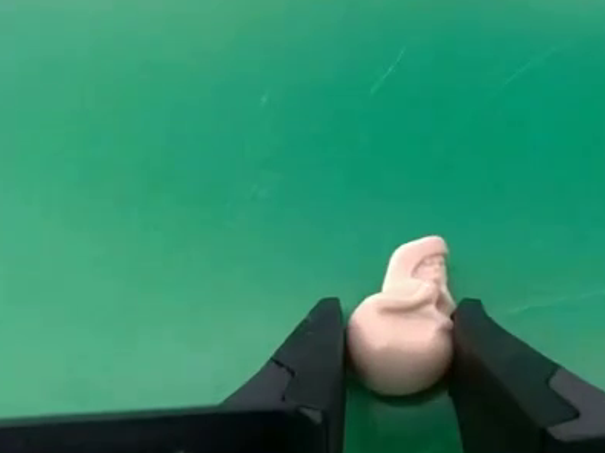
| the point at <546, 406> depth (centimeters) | 5.9 |
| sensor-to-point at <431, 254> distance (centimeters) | 10.1 |
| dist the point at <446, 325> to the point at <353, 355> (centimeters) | 1.8 |
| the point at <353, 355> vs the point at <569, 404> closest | point at <569, 404> |
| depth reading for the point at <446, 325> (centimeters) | 8.8 |
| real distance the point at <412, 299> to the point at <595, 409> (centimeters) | 3.7 |
